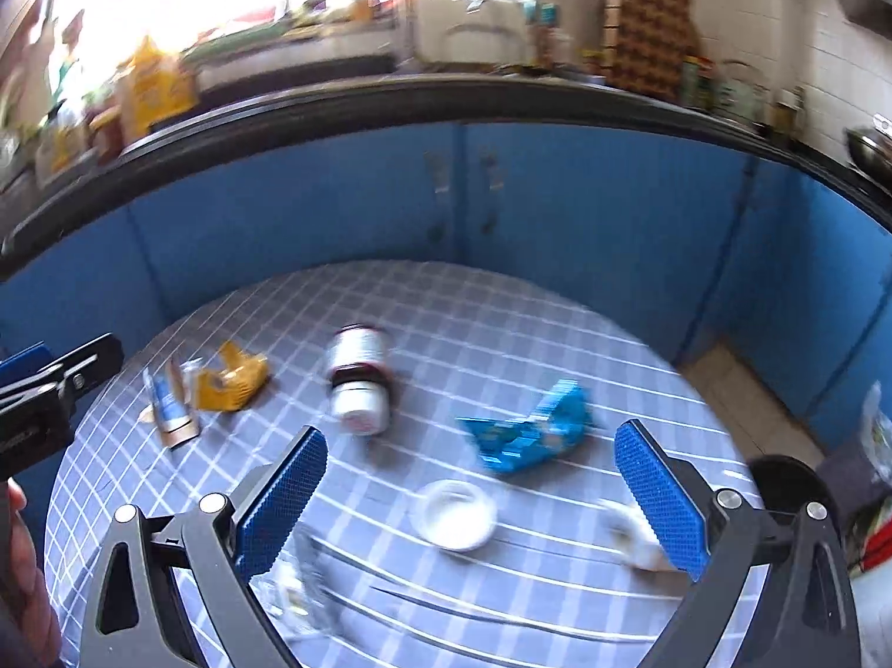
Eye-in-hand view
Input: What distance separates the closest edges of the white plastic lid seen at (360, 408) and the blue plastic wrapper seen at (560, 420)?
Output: approximately 4.5 cm
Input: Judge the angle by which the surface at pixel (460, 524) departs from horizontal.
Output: approximately 18°
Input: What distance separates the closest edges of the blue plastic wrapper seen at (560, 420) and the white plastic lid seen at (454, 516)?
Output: approximately 1.4 cm
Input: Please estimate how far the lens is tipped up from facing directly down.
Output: approximately 47°
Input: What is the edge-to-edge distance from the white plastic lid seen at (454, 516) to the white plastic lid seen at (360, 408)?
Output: approximately 4.4 cm
